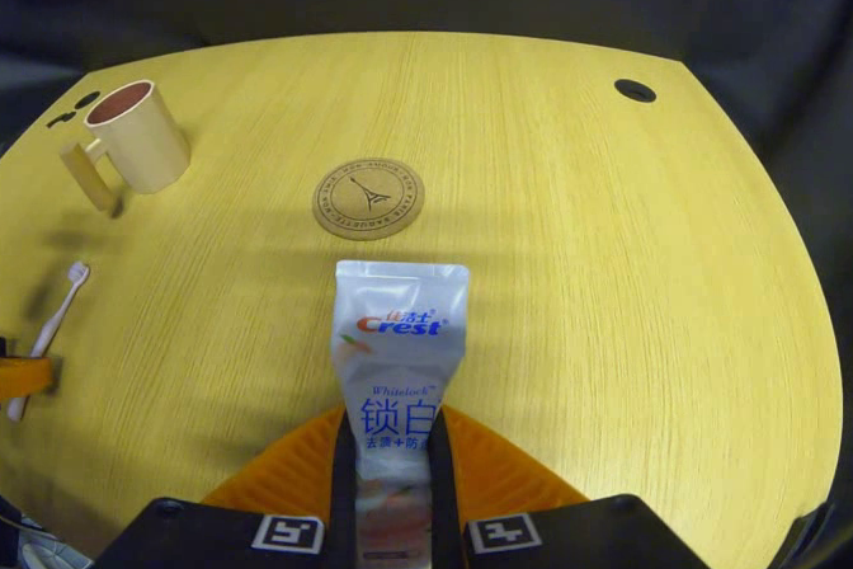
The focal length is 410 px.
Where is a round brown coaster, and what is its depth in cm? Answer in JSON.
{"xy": [367, 194], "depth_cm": 34.5}
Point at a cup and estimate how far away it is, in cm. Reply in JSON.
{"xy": [130, 125], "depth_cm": 29.6}
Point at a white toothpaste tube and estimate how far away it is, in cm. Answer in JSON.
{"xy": [378, 366], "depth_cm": 12.0}
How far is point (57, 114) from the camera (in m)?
0.515
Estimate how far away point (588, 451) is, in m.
0.195
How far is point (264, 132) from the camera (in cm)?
41.3
